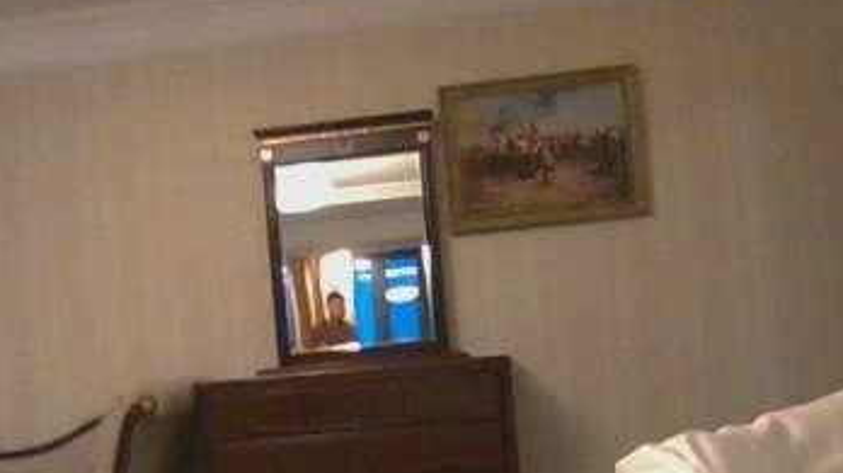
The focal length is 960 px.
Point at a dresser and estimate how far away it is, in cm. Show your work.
Pixel: (422, 420)
Edge pixels: (199, 453), (512, 416)
Span in the image = sqrt((512 - 199)^2 + (453 - 416)^2) = 315 px
Physical span: about 107.7 cm
Distance = focal length * physical span / span in the image = 960 * 107.7 / 315 = 328.2 cm
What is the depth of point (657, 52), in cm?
360.6
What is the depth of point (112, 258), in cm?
380.4
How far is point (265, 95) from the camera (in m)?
3.756
